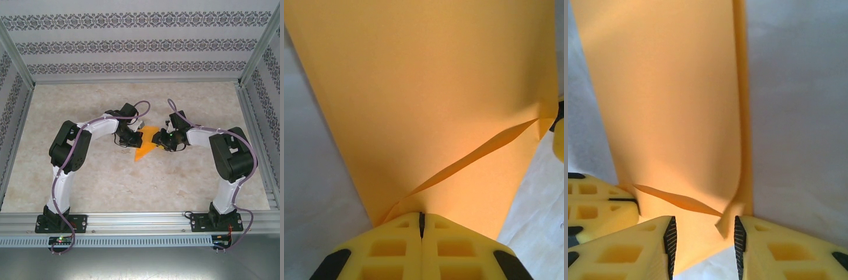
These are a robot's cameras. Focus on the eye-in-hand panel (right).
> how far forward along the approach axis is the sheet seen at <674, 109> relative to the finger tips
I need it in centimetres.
2.8
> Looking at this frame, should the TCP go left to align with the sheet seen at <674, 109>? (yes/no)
yes
